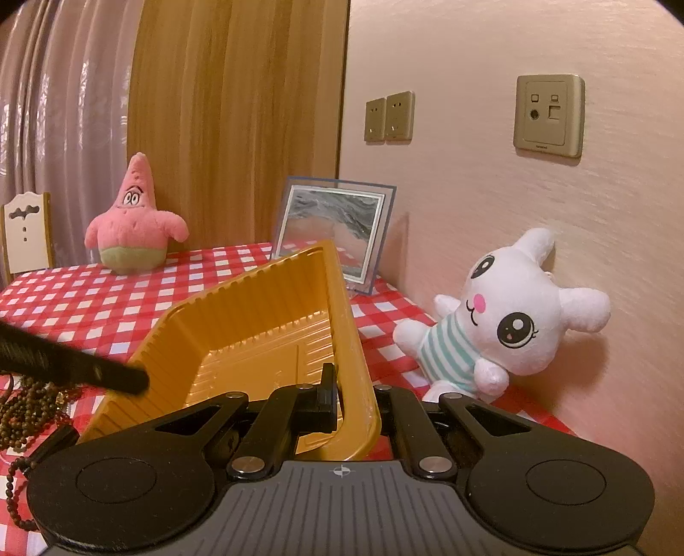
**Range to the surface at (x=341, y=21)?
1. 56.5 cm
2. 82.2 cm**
1

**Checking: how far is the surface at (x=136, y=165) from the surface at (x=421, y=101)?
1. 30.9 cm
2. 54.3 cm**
2

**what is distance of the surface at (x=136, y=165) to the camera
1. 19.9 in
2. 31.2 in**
1

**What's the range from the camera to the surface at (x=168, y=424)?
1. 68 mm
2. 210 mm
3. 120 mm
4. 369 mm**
1

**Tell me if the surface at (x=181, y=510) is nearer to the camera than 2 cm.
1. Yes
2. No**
2

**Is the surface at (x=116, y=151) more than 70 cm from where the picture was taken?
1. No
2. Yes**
2

